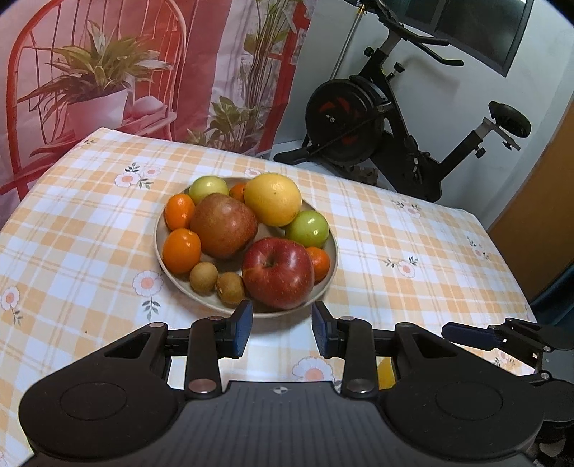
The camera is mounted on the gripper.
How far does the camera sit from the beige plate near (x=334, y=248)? 29.7 centimetres.
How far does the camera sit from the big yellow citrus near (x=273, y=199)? 26.4 centimetres.
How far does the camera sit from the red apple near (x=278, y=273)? 21.3 centimetres.
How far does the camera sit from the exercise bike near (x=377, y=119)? 113.1 centimetres.
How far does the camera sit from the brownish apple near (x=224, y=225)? 23.4 centimetres.
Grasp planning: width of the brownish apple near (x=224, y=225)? 5.4 centimetres.
